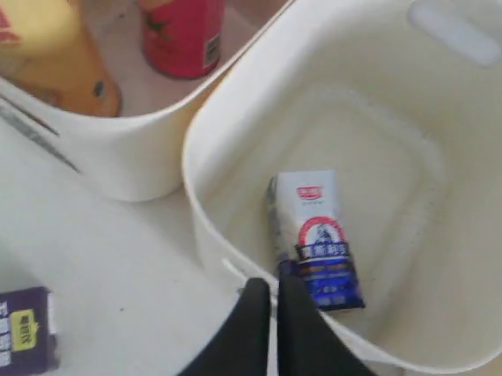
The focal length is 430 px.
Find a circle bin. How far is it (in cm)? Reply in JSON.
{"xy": [429, 100], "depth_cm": 37.0}
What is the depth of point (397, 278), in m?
0.34
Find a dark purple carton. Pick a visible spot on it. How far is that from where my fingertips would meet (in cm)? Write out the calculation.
Where the fingertips would meet: pixel (278, 307), depth ≈ 12.0 cm
Dark purple carton: pixel (28, 334), depth ≈ 26.0 cm
Forward = object depth - fingertip depth = 26.0 - 12.0 = 14.0 cm
Right of the fingertips ≈ -14.9 cm
Down from the fingertips ≈ 5.3 cm
Distance = √(forward² + right² + down²) = √(14.0² + (-14.9)² + 5.3²) = 21.1 cm
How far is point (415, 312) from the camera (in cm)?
29.8
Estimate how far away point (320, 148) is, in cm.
37.6
